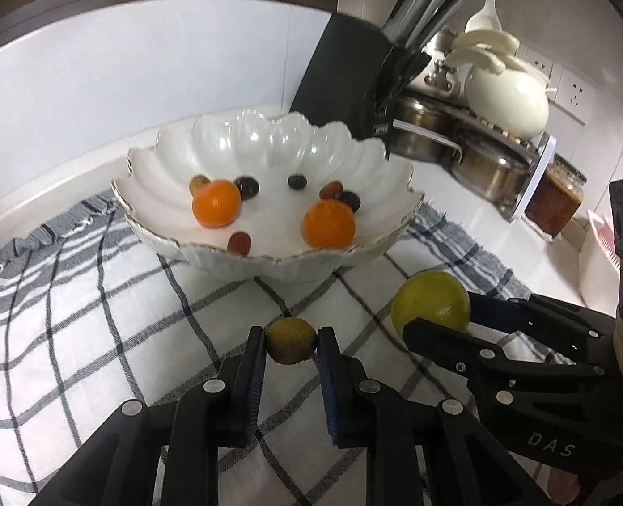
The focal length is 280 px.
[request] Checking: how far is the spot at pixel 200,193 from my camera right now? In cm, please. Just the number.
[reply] 22.5
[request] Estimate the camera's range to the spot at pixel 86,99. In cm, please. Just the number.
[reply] 20.3
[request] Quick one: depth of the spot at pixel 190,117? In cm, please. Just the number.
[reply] 33.3
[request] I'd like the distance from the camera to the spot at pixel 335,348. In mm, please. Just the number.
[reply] 101
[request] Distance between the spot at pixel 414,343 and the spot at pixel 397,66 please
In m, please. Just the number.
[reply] 0.300
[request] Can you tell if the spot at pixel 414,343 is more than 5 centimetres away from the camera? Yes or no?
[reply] Yes
